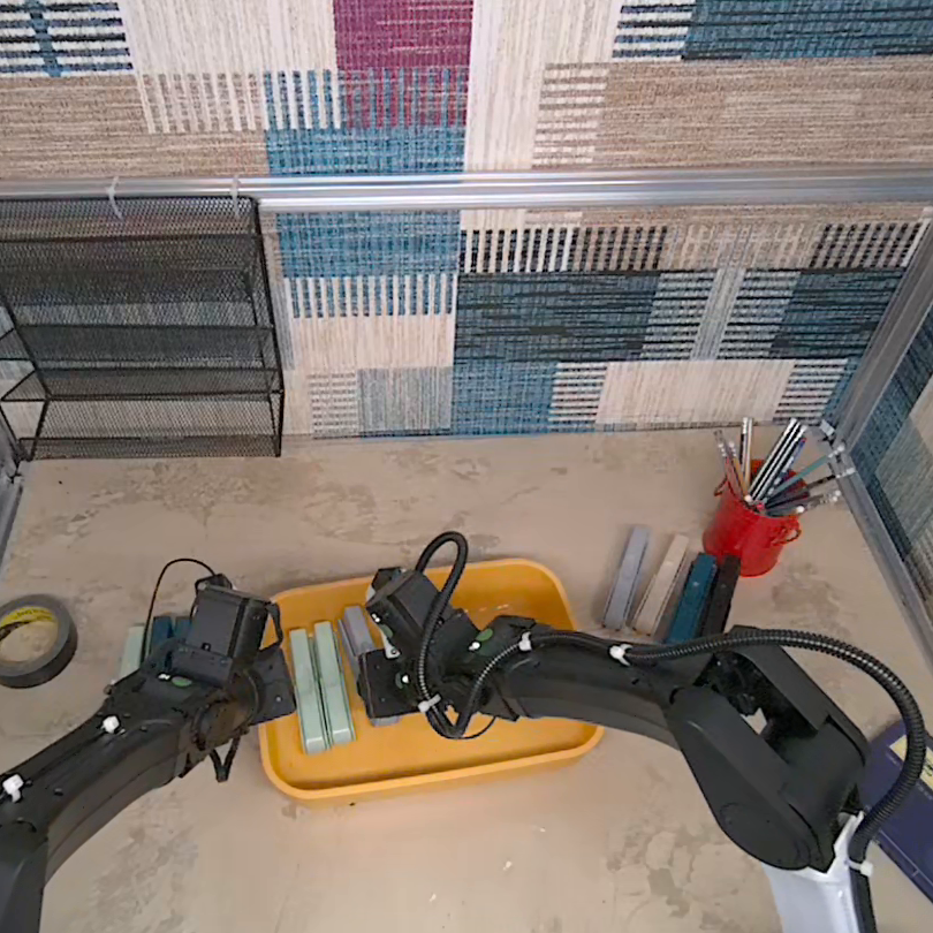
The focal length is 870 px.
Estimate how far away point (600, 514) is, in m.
1.15
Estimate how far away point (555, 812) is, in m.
0.90
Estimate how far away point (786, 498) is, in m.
1.04
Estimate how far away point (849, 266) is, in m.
1.07
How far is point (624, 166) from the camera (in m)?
0.97
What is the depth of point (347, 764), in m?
0.92
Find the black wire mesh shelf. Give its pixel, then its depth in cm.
(95, 326), 111.0 cm
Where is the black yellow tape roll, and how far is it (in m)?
(24, 644), 1.031 m
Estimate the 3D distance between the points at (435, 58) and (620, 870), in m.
0.82
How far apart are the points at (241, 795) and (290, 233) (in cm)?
63.6
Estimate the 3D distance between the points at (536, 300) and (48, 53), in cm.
60.2
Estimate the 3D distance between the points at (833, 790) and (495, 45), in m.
0.73
